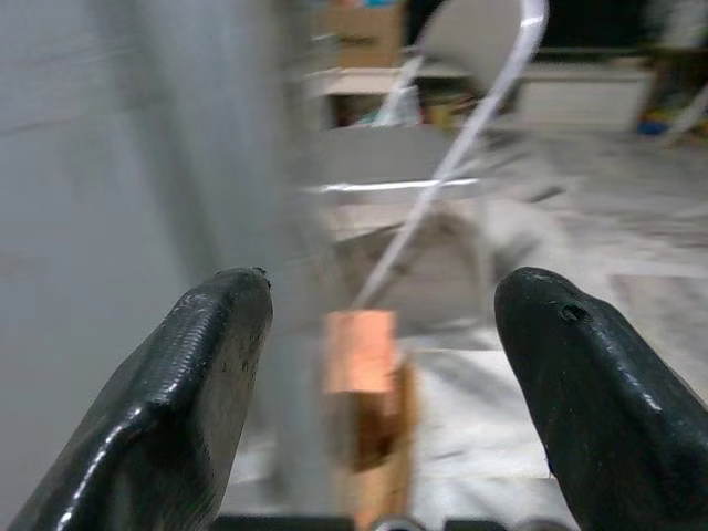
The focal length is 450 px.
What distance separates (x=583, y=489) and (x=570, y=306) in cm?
2.9

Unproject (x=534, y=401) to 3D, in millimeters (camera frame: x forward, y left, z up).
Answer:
(88, -35, -27)

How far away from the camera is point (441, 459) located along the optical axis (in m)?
0.887

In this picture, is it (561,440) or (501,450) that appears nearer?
(561,440)

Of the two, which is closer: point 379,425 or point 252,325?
point 252,325

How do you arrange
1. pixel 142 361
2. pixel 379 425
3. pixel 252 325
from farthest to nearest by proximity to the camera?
1. pixel 379 425
2. pixel 252 325
3. pixel 142 361

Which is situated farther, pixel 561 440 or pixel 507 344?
pixel 507 344

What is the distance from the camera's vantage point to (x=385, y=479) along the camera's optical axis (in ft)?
2.729

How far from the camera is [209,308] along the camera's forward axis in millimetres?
73

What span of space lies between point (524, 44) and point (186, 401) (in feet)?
3.046

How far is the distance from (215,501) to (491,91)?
0.909 m

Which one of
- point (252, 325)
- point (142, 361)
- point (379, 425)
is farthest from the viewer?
point (379, 425)

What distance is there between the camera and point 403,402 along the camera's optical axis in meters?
0.942

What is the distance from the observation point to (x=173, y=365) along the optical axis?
62 mm

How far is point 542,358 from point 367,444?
85.2 cm

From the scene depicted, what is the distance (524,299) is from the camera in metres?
0.089

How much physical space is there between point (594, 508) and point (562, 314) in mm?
30

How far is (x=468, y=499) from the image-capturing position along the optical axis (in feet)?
2.725

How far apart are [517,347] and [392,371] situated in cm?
76.1

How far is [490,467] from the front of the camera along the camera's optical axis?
0.873 m

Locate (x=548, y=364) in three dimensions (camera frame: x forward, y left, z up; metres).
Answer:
(0.080, -0.034, -0.018)

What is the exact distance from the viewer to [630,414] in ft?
0.198

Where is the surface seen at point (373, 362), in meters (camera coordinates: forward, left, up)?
(0.836, -0.031, -0.181)
